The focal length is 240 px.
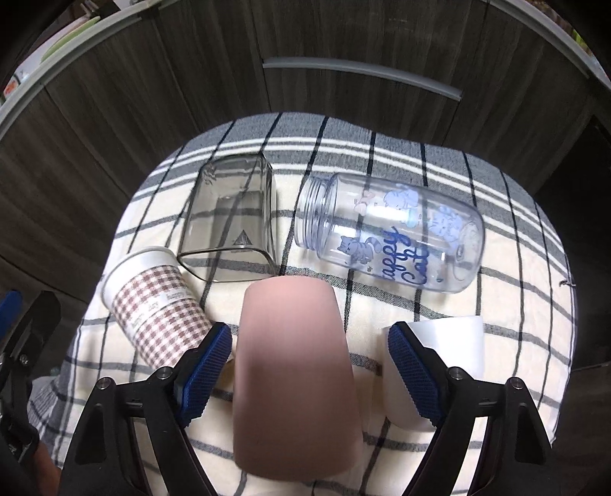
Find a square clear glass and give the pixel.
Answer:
(233, 221)

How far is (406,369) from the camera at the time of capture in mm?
89

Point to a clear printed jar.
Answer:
(393, 237)

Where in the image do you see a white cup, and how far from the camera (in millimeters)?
(443, 343), 99 millimeters

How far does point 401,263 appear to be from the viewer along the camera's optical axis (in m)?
0.130

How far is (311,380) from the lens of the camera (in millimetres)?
98

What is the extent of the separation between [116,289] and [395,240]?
17.5 cm

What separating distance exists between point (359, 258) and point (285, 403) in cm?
9.1

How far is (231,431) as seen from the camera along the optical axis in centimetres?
13.8

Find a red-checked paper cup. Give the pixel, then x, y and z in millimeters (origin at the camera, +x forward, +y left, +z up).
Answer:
(156, 305), at (121, 93, -27)

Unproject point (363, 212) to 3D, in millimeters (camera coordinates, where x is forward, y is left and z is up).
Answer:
(130, -31, 28)

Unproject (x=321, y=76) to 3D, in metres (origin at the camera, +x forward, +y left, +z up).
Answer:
(0.532, -0.037, 0.544)

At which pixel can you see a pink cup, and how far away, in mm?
(290, 381), 97 mm

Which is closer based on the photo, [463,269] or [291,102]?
[463,269]

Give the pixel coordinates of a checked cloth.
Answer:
[515, 305]

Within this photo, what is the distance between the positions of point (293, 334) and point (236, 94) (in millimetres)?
868

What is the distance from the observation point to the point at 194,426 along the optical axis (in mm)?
137

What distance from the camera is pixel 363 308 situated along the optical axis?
0.562 feet

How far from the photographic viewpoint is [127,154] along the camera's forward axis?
558 millimetres

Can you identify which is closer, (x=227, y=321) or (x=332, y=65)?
(x=227, y=321)

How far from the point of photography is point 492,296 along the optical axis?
0.165 metres

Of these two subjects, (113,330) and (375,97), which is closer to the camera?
(113,330)

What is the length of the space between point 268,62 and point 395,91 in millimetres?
390
